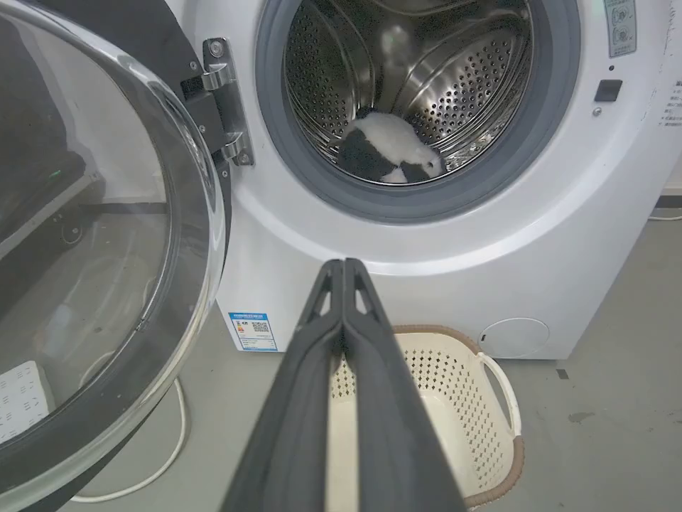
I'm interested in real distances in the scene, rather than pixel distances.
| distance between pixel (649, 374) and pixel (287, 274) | 670 mm |
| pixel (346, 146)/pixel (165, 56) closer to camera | Pixel (165, 56) |
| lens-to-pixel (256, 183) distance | 453 mm |
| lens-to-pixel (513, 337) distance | 574 mm |
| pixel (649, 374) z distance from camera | 596 mm |
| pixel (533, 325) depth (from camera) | 550 mm |
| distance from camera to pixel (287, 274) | 527 mm |
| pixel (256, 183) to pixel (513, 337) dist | 477 mm |
